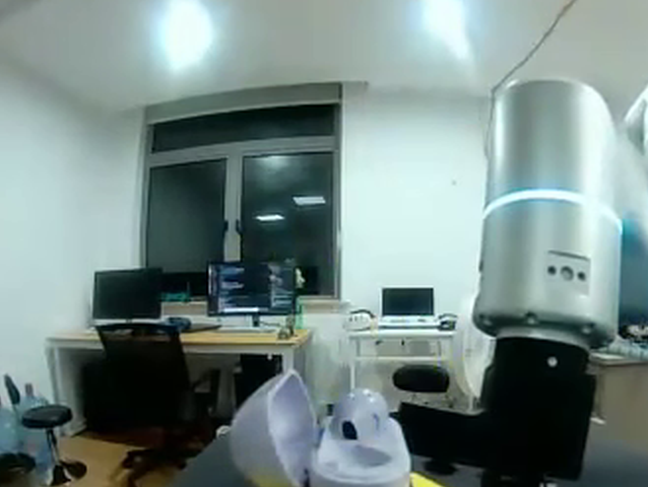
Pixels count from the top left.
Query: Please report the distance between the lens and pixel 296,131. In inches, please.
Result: 121.7 inches.
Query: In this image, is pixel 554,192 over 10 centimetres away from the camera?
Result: Yes.
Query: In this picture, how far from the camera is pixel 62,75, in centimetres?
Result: 228.6 centimetres.
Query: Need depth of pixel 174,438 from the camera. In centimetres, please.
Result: 205.4 centimetres.
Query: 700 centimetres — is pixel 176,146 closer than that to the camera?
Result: Yes.
